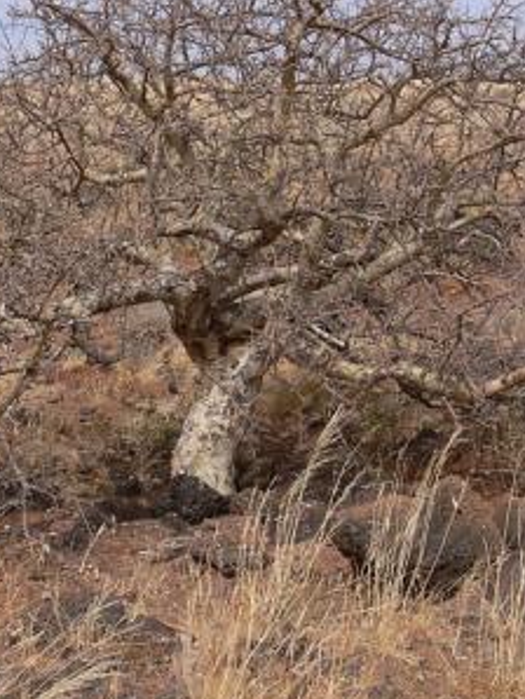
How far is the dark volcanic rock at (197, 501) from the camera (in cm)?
773.8
